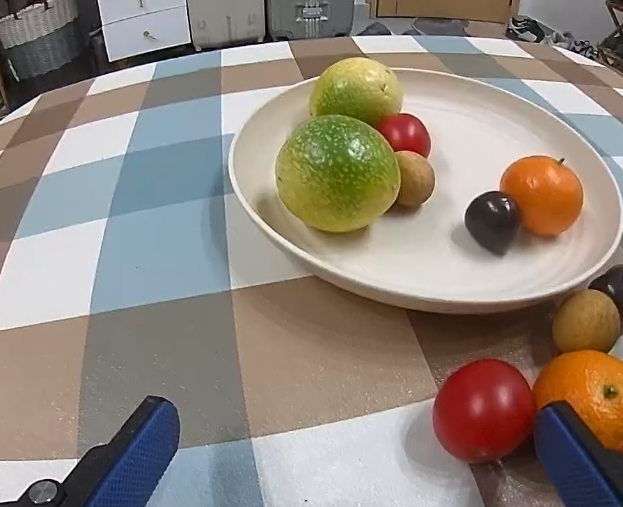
How much farther off is the spot at (103, 165) than the spot at (15, 272)? Give it in centimeters. 7.2 centimeters.
If I'm looking through this camera, how far away is the spot at (509, 377)? Give it in centimeters. 12.4 centimeters.
whether the spot at (396, 274) is farther from the viewer than the spot at (384, 391) Yep.
Depth estimate for the spot at (454, 379), please. Give it in centimeters. 13.3 centimeters.
Can you estimate how far the spot at (454, 379) is from the spot at (303, 430)? Give it in centimeters. 5.8 centimeters.
